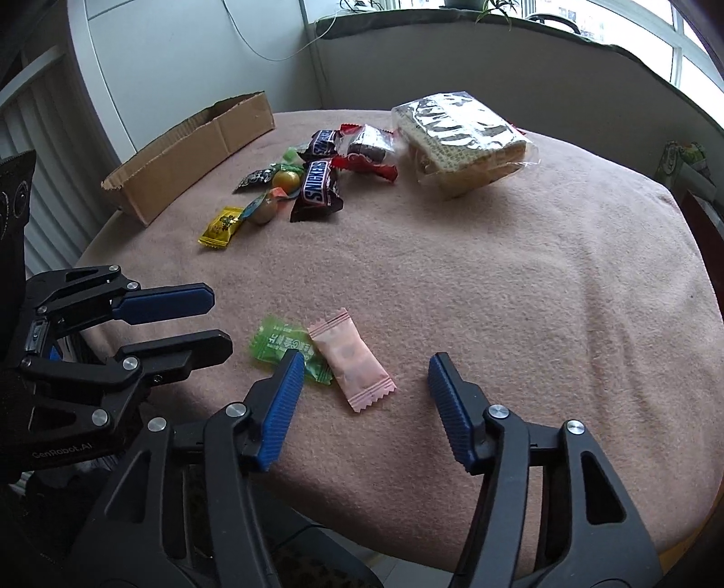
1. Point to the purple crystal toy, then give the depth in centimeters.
This photo doesn't show any purple crystal toy.
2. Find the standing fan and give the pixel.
I can't spot any standing fan.
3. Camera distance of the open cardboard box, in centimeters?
Roughly 26.2 cm.
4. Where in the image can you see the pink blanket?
(520, 281)
